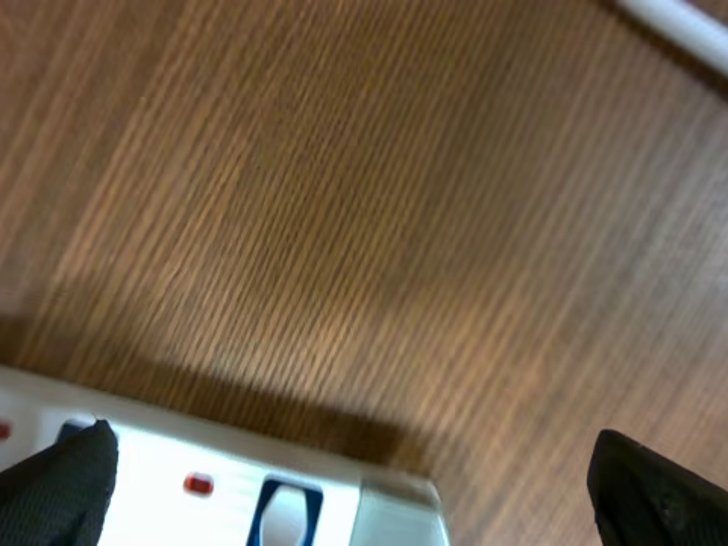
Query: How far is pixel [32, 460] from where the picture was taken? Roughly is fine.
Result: approximately 7 cm
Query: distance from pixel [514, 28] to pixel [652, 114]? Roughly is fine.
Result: approximately 4 cm
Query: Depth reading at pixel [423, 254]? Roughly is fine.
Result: approximately 14 cm
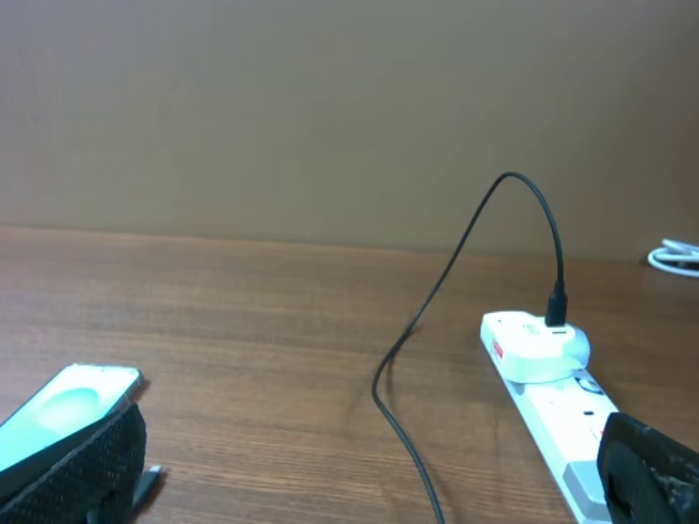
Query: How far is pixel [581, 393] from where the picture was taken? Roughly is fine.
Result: approximately 34 cm
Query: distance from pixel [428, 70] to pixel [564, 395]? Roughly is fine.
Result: approximately 39 cm
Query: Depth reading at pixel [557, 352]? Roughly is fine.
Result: approximately 34 cm
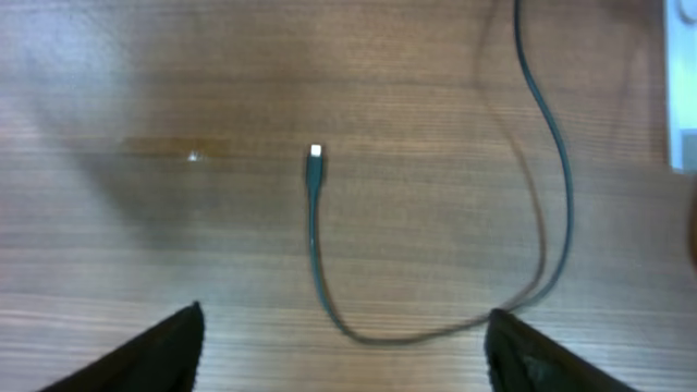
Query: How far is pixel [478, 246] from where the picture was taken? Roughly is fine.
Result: approximately 28 cm
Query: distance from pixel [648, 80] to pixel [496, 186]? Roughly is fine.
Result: approximately 13 cm
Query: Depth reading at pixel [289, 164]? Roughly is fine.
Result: approximately 27 cm
